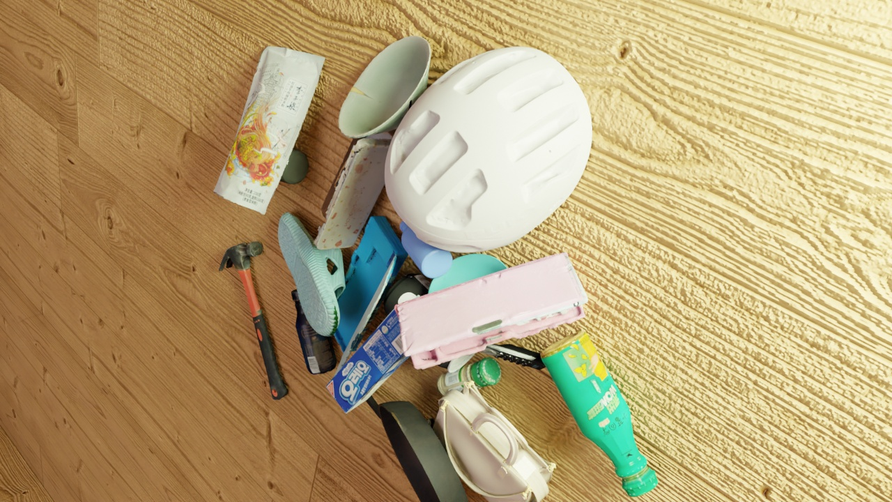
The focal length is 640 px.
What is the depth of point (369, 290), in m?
0.995
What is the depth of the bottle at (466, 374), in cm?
96.4
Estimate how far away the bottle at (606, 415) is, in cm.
81.3
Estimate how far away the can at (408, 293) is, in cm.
95.4
